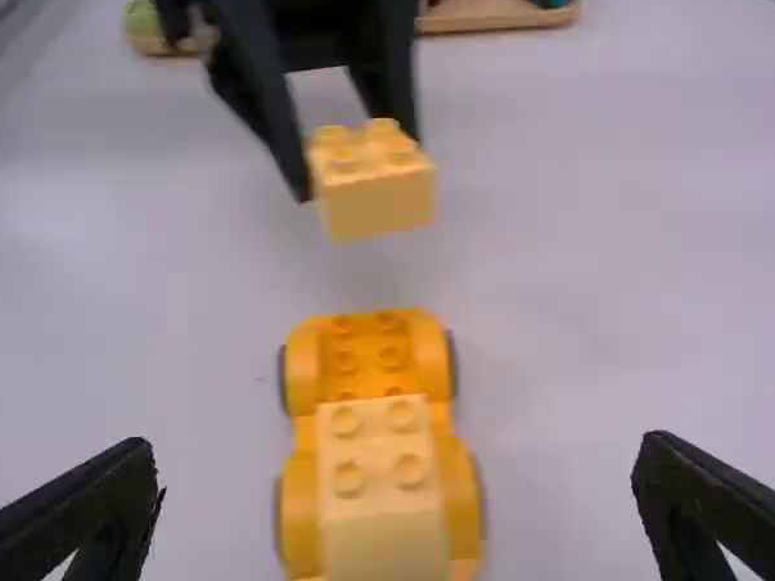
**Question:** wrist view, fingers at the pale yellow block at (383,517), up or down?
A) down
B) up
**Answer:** A) down

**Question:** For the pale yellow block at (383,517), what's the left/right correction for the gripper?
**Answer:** 0.4 cm left

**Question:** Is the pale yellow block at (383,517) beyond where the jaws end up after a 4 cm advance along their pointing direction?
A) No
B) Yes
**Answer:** A) No

